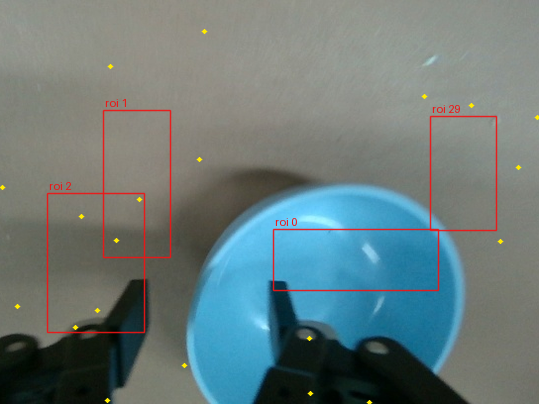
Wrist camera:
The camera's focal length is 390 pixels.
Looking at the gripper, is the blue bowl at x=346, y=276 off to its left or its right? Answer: The blue bowl at x=346, y=276? right.
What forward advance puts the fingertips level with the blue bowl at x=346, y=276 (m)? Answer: Still 0.048 m.
